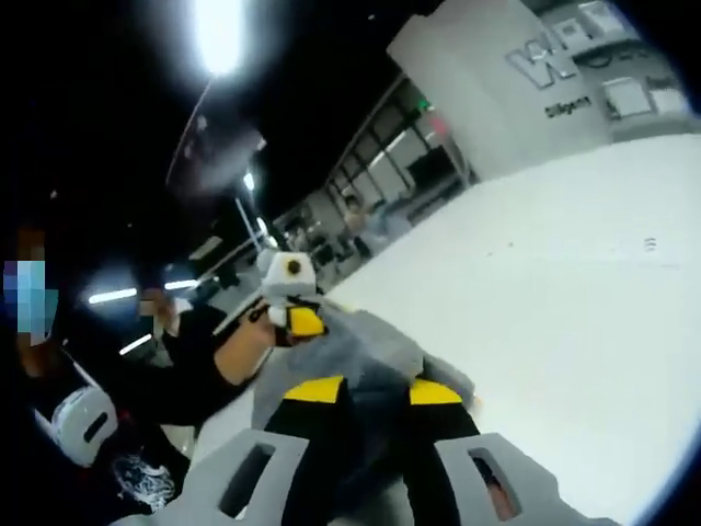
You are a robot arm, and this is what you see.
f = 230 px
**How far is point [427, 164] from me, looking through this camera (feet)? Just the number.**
10.4

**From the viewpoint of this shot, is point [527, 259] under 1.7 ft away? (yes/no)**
Yes

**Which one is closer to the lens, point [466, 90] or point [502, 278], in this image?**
point [502, 278]

